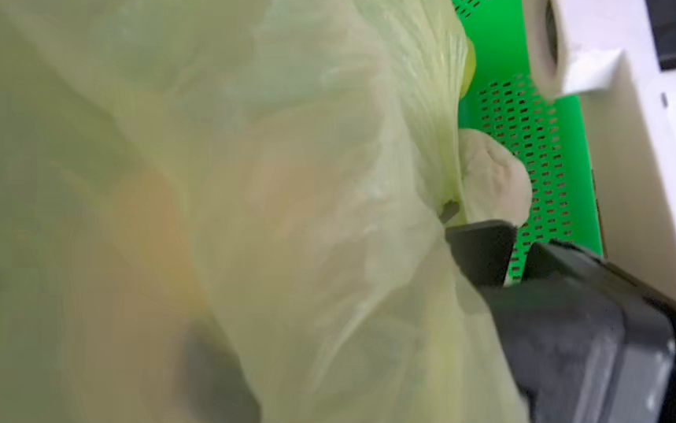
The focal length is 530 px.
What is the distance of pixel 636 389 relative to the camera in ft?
0.287

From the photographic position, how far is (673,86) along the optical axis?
11.1cm

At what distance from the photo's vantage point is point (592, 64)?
0.382 ft

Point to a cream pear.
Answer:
(493, 188)

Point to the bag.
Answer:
[94,204]

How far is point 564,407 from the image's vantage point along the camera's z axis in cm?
8.8
